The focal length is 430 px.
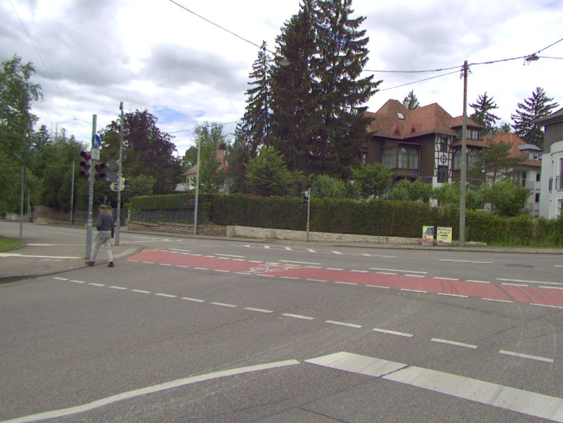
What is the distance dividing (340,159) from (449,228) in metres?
18.9

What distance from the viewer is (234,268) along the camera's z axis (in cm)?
1073

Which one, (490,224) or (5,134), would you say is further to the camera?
(490,224)

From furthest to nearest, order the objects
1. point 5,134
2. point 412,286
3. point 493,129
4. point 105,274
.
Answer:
point 493,129 > point 5,134 > point 105,274 > point 412,286

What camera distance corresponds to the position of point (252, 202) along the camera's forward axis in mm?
32486

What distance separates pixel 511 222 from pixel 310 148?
20.2m

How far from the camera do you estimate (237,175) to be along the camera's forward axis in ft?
195

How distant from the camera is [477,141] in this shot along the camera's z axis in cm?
5125

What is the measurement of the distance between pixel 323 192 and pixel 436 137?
911 inches

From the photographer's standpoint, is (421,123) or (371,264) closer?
(371,264)

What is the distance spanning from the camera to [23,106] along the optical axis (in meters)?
20.4

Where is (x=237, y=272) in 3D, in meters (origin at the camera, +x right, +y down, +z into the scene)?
(-1.02, 1.38, 10.02)

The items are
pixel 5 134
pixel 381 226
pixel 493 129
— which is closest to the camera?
pixel 5 134

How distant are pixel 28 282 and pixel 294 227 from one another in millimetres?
22191

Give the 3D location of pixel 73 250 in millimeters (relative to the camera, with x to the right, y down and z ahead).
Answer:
(-6882, 1256, 13921)

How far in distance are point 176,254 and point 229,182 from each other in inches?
2029

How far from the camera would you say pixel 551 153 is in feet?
115

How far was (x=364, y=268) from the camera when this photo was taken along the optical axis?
1103 centimetres

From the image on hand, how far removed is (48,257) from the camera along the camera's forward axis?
39.3ft

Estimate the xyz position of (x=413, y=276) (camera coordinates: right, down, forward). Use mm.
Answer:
(2971, 1402, 9793)

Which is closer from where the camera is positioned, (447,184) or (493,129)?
(447,184)

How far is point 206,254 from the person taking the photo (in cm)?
1386

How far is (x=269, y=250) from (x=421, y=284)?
796cm
